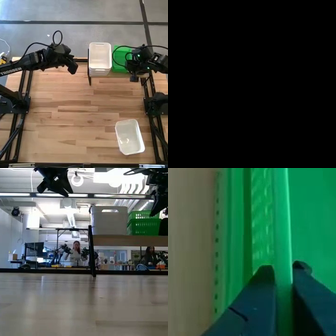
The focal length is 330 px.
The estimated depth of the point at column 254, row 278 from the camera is 4 inches.
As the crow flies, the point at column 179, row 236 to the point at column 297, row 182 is 3 inches.
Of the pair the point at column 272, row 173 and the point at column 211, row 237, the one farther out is the point at column 211, row 237.
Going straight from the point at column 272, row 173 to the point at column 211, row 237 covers 3 inches.
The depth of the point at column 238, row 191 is 6 inches.
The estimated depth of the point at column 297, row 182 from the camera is 7 inches.
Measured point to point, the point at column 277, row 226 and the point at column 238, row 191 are 2 inches apart.
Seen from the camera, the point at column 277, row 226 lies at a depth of 4 inches.
